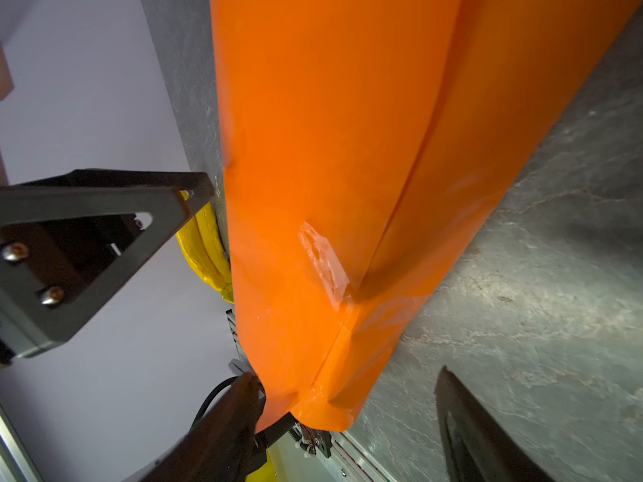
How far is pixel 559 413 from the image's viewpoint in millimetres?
126

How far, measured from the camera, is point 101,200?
0.129 meters

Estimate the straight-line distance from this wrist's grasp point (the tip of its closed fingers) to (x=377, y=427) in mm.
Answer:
227

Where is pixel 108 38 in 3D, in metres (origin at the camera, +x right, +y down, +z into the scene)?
(-0.384, -0.345, 0.521)

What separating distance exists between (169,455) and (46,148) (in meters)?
0.646

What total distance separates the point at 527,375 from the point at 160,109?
67.9 cm

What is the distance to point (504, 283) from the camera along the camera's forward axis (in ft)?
0.421

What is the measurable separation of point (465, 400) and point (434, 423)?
0.532 ft

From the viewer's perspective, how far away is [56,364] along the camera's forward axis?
0.550m

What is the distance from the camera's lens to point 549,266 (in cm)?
11.0

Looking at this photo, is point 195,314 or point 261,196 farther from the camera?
point 195,314

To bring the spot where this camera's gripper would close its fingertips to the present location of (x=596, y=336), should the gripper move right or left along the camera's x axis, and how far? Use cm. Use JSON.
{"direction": "right", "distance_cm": 10.7}

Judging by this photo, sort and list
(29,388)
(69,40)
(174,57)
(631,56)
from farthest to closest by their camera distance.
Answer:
(29,388), (69,40), (174,57), (631,56)

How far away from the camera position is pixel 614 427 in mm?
108

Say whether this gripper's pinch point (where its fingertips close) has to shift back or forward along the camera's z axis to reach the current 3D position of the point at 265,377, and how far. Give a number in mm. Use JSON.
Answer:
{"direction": "forward", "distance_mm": 89}

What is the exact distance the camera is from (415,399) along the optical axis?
21.2 cm

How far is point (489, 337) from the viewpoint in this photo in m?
0.144

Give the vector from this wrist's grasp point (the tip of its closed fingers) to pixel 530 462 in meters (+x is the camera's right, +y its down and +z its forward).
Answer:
(0.037, -0.002, -0.039)

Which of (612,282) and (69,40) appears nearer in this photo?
(612,282)

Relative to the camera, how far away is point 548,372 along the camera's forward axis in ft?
0.407

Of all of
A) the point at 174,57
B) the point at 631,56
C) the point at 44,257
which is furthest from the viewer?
the point at 174,57

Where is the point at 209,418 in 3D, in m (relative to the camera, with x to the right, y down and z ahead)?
(-0.028, 0.043, 0.074)

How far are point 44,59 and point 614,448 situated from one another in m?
0.793

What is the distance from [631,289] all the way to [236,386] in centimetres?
14.3

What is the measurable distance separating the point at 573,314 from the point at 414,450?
19.0 cm

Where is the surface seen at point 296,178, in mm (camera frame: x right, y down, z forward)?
(-8, -21, 99)

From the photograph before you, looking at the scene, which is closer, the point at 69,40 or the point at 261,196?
the point at 261,196
